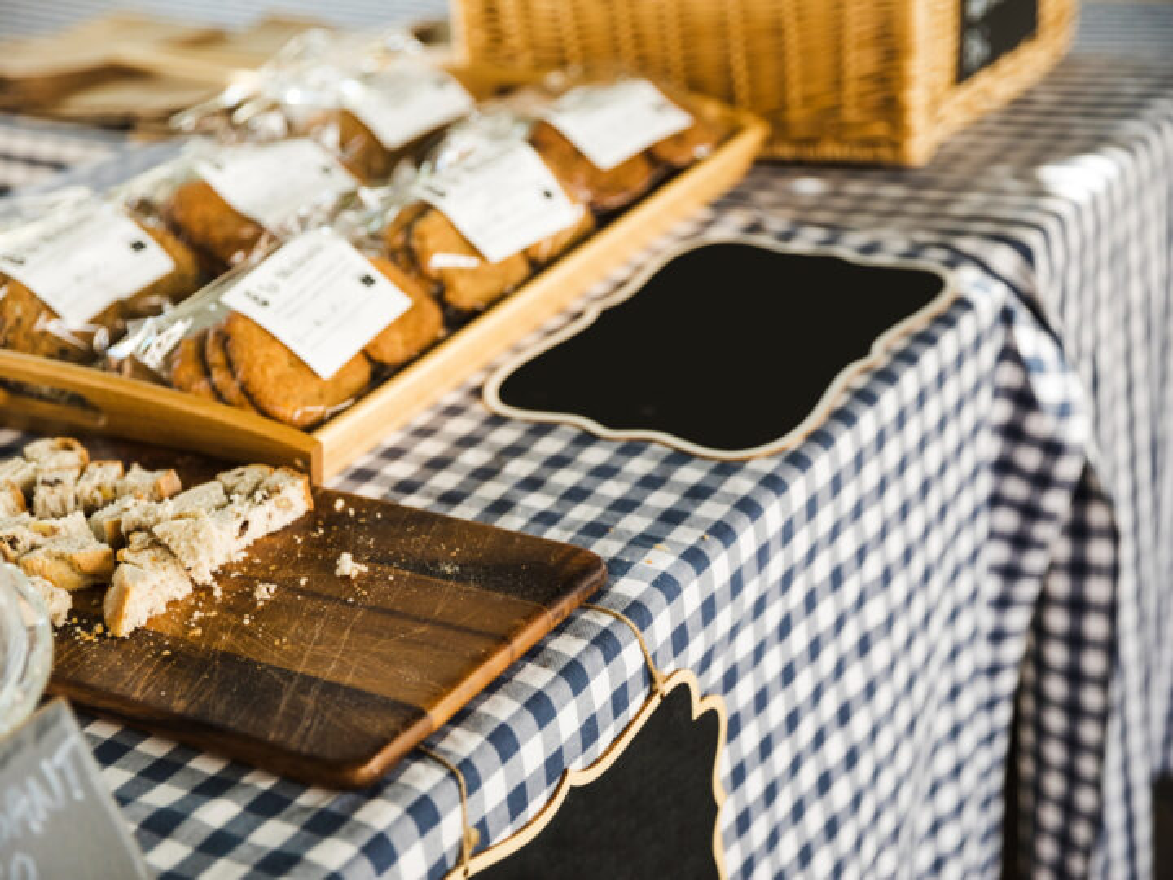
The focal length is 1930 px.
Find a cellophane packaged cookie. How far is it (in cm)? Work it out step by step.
Pixel: (290, 331)
Edge pixels: (108, 364), (437, 305)
Apparent size = sqrt((437 - 108)**2 + (364 - 305)**2) = 334 px
Actual size ~ 17.6 cm
Depth = focal length * actual size / apparent size = 1930 * 17.6 / 334 = 101.7 cm
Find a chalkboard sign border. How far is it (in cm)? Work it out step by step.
Pixel: (696, 447)
Edge pixels: (484, 401), (953, 300)
Apparent size = sqrt((953 - 484)**2 + (401 - 300)**2) = 480 px
Actual size ~ 26.9 cm
Depth = focal length * actual size / apparent size = 1930 * 26.9 / 480 = 108.2 cm
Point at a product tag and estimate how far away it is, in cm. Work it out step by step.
Pixel: (320, 299)
Edge pixels: (235, 284), (406, 310)
Apparent size = sqrt((406 - 235)**2 + (310 - 284)**2) = 173 px
Actual size ~ 9.2 cm
Depth = focal length * actual size / apparent size = 1930 * 9.2 / 173 = 102.6 cm
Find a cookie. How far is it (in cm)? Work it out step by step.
Pixel: (287, 375)
Edge pixels: (224, 346), (349, 401)
Apparent size = sqrt((349 - 224)**2 + (401 - 346)**2) = 137 px
Actual size ~ 7.1 cm
Depth = focal length * actual size / apparent size = 1930 * 7.1 / 137 = 100.0 cm
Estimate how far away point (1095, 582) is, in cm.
121.6
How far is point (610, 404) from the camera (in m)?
1.048
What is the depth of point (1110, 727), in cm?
122.6
